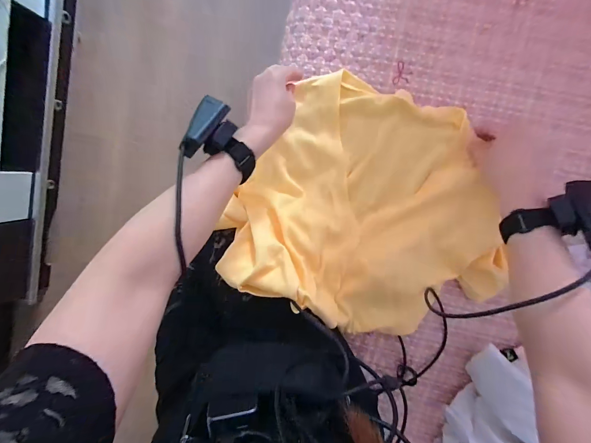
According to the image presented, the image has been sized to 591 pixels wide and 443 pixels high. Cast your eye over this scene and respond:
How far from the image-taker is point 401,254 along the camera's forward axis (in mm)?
460

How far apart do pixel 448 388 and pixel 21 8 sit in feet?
5.08

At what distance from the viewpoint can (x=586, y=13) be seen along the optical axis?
401mm

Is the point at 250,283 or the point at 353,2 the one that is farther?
the point at 353,2

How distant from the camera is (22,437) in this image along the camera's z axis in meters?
0.14

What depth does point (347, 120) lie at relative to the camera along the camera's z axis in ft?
1.44

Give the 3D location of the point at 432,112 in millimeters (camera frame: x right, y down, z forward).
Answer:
(210, -168, 423)

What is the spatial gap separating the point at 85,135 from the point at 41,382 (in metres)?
1.25

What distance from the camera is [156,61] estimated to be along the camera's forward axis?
112.8cm

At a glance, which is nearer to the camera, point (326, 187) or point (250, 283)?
point (250, 283)

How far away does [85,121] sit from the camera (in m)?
1.09

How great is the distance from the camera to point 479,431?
45.9 cm

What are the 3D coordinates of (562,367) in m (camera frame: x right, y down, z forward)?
(0.242, 0.132, 0.249)

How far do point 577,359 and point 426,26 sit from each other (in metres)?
0.46

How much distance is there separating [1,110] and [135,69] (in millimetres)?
451

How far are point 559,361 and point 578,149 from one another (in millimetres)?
373

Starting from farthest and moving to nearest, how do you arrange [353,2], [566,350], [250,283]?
[353,2], [250,283], [566,350]

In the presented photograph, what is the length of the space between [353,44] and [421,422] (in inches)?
26.69

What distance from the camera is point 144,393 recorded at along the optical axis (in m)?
0.45

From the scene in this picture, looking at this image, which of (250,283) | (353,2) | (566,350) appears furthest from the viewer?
(353,2)

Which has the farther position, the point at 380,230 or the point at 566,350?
the point at 380,230

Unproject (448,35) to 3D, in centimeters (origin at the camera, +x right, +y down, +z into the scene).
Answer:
(23.4, -28.3, 42.0)

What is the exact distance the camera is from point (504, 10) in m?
0.41
